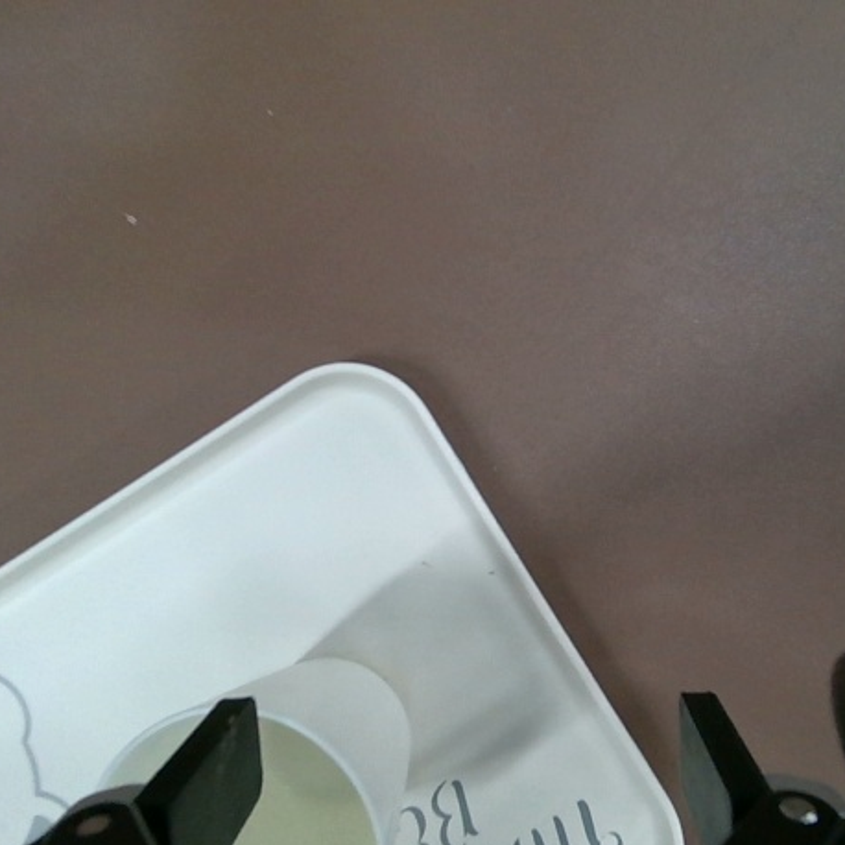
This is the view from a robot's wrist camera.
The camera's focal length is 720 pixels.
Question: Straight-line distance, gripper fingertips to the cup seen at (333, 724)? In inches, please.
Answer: roughly 1.9 inches

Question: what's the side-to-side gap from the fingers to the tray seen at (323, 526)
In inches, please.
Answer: Approximately 2.2 inches left.

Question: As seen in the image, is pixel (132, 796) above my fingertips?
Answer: No.

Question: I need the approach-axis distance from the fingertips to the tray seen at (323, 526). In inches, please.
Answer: The tray seen at (323, 526) is 3.7 inches ahead.

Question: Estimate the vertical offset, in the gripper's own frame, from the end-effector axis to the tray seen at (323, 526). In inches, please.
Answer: Roughly 0.8 inches up.

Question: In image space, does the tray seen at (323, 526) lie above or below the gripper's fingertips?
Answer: In the image, the tray seen at (323, 526) is above the gripper's fingertips.

